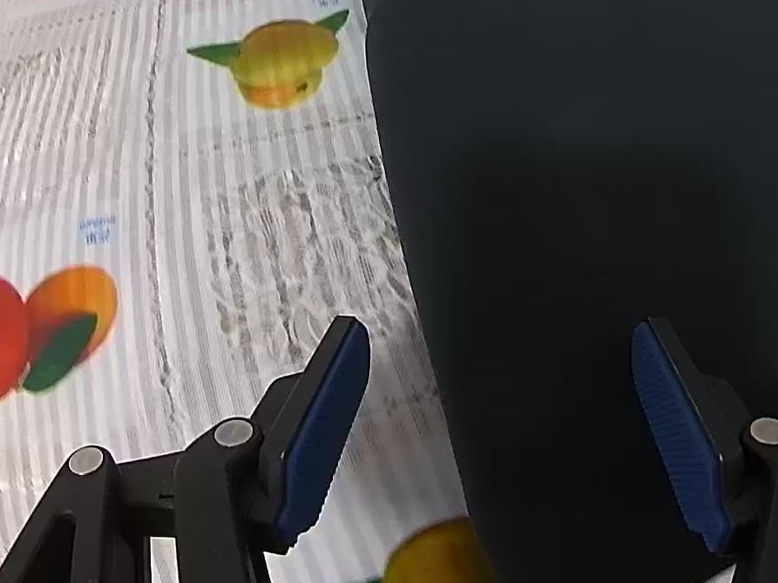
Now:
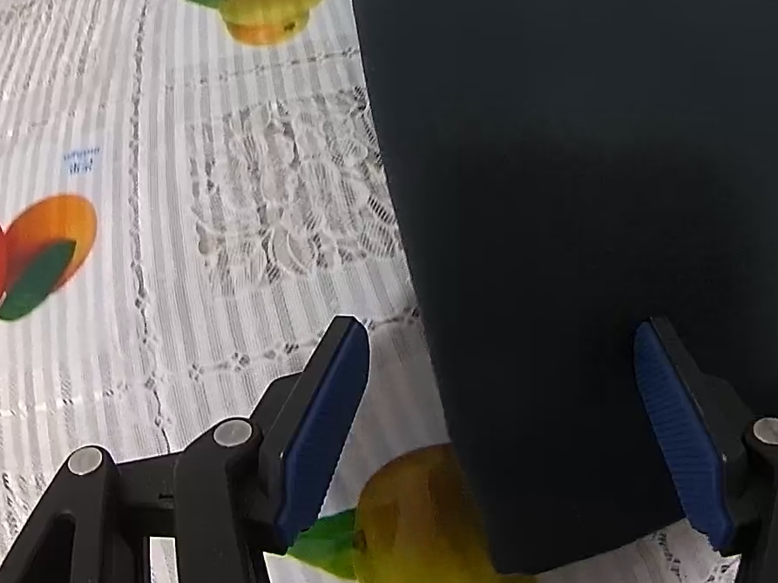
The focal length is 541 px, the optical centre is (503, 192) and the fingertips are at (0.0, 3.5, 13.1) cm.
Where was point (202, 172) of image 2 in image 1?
[220, 246]
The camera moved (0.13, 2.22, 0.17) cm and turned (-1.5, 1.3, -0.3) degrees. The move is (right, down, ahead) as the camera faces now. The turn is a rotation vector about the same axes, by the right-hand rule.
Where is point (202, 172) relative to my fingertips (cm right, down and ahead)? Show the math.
Match in image 1: (220, 246)
Lens distortion: too large to triangulate
Estimated depth ≈ 17.6 cm
Right of the camera ≈ -11.0 cm
Down from the camera ≈ -0.7 cm
From the fingertips = (right, down, depth) - fingertips = (-11.0, -0.7, 17.6) - (0.0, 3.5, 13.1) = (-11.0, -4.2, 4.5) cm
If I closed now, would that point be between the fingertips? no
